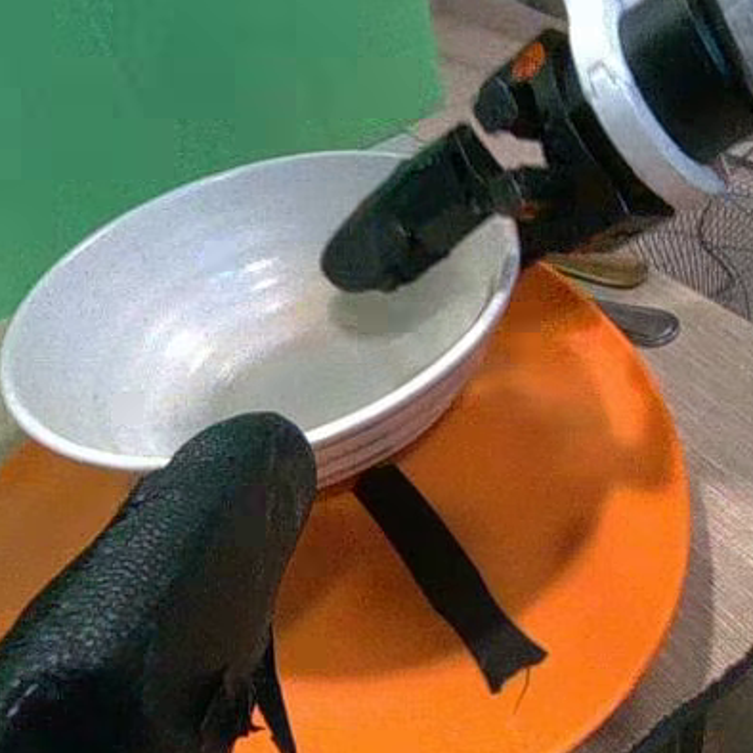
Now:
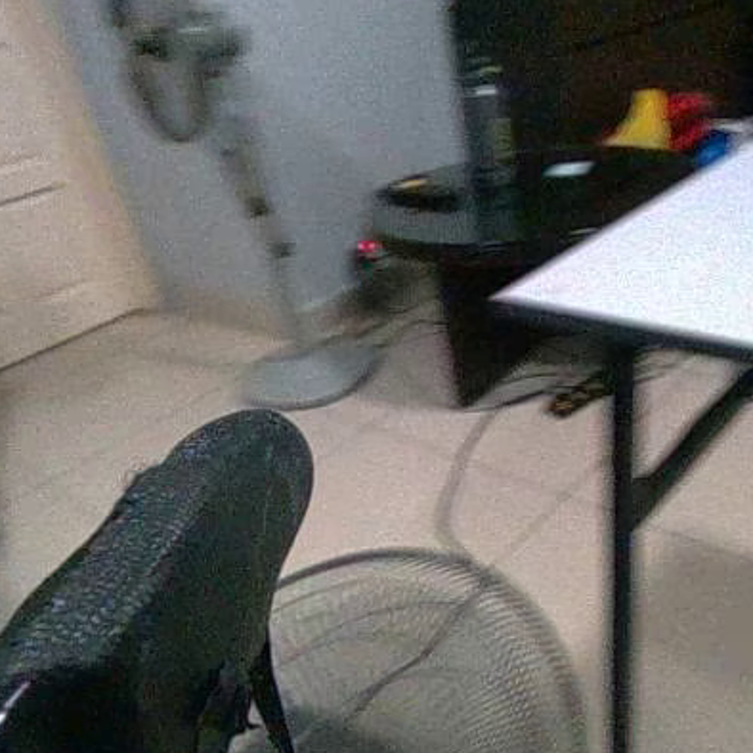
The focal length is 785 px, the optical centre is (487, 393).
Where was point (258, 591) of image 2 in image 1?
on the gripper
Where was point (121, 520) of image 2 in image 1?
on the gripper
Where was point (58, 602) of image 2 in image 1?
on the gripper
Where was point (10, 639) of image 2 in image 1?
on the gripper
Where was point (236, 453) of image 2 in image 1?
on the gripper
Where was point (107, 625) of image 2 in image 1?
on the gripper
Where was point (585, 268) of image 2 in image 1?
out of view
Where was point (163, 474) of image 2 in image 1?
on the gripper
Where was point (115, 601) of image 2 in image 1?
on the gripper
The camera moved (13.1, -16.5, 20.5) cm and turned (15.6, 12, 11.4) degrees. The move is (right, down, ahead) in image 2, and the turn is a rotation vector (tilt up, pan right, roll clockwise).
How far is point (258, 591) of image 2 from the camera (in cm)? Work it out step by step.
In image 1: it moves with the camera, so can't triangulate
Depth ≈ 8.2 cm
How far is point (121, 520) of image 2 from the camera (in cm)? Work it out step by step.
In image 1: it moves with the camera, so can't triangulate
Depth ≈ 7.0 cm
